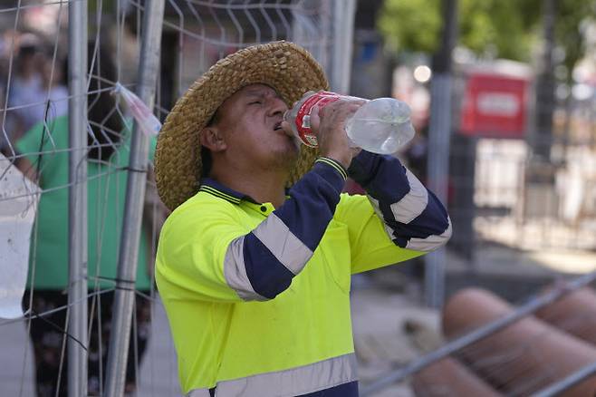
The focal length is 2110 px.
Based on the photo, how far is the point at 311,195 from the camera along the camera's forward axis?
4258 millimetres

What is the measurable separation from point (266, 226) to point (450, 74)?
14.4 m

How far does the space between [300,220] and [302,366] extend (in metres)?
0.58

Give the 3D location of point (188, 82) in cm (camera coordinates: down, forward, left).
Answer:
(-50, 921, 48)

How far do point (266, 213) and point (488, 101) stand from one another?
13963mm

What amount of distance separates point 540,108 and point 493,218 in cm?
110

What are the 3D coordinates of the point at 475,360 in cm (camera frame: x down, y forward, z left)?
(84, 1096, -92)

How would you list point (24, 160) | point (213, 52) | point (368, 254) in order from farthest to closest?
point (213, 52), point (24, 160), point (368, 254)

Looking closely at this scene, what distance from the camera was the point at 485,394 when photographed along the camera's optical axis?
992 cm

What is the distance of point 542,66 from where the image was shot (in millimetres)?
29672

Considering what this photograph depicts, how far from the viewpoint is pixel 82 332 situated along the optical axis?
5.68 metres

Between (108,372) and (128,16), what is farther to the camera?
(128,16)

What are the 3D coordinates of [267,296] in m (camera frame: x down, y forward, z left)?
(0.20, 4.25, 0.06)

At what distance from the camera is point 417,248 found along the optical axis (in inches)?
205

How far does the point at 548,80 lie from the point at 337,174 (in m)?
19.2

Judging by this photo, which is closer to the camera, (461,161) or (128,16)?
(128,16)

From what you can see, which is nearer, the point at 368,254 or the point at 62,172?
the point at 368,254

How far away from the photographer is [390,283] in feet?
65.1

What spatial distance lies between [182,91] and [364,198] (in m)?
2.49

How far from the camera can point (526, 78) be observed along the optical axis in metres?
20.0

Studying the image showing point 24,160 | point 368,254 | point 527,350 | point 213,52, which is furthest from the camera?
point 213,52

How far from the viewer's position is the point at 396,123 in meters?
4.46

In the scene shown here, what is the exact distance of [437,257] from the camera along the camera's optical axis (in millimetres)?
18187
